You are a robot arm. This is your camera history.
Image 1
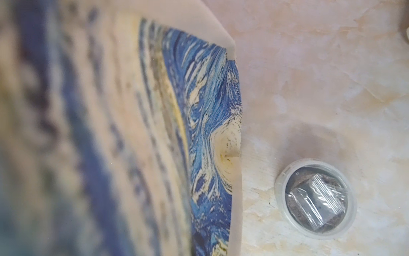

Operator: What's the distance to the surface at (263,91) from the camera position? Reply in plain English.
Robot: Along the camera's viewing axis, the surface at (263,91) is 34.4 cm out.
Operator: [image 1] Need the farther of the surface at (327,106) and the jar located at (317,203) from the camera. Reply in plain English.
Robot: As for the surface at (327,106) and the jar located at (317,203), the farther away is the surface at (327,106).
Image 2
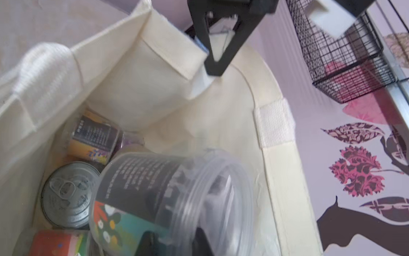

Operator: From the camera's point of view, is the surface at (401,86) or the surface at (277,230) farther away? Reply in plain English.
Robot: For the surface at (277,230) versus the surface at (401,86), the deeper object is the surface at (401,86).
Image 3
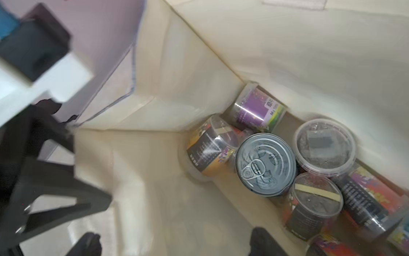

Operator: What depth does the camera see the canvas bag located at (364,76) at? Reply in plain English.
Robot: Seen from the camera, the canvas bag located at (364,76) lies at a depth of 22.3 cm.
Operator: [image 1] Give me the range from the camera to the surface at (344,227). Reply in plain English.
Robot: The image puts the surface at (344,227) at a depth of 25.9 cm.
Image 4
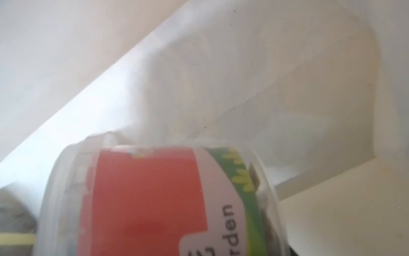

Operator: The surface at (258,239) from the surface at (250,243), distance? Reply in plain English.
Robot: The Euclidean distance from the surface at (258,239) to the surface at (250,243) measures 0.2 cm.
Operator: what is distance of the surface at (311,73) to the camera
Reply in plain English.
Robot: The distance from the camera to the surface at (311,73) is 14.4 cm.
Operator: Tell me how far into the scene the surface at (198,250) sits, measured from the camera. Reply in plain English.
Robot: The distance from the camera to the surface at (198,250) is 6.1 cm.
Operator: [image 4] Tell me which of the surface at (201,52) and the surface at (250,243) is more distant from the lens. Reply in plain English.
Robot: Of the surface at (201,52) and the surface at (250,243), the more remote from the camera is the surface at (201,52).
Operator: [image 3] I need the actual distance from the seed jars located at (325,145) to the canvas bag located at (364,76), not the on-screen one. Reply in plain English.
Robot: The distance separating the seed jars located at (325,145) and the canvas bag located at (364,76) is roughly 12.9 cm.
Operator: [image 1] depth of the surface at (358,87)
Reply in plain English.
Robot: The range from the camera to the surface at (358,87) is 33.8 cm.
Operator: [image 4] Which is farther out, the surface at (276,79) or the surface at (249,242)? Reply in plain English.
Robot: From the camera's viewpoint, the farther of the surface at (276,79) and the surface at (249,242) is the surface at (276,79).
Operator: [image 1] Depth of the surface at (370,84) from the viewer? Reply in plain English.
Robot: As far as I can tell, the surface at (370,84) is 33.8 cm from the camera.
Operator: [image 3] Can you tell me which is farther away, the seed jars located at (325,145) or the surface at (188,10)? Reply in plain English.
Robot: Of the two, the seed jars located at (325,145) and the surface at (188,10), the farther is the seed jars located at (325,145).
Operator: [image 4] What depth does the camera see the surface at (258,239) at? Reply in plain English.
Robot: The surface at (258,239) has a depth from the camera of 6.6 cm.
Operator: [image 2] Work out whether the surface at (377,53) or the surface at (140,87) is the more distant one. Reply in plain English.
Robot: Of the surface at (377,53) and the surface at (140,87), the camera is farther from the surface at (377,53).
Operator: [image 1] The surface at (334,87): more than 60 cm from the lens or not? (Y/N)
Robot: N
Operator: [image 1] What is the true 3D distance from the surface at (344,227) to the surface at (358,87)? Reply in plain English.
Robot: The Euclidean distance from the surface at (344,227) to the surface at (358,87) measures 17.1 cm.
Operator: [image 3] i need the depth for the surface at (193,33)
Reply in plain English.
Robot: The surface at (193,33) is at a depth of 25.5 cm.
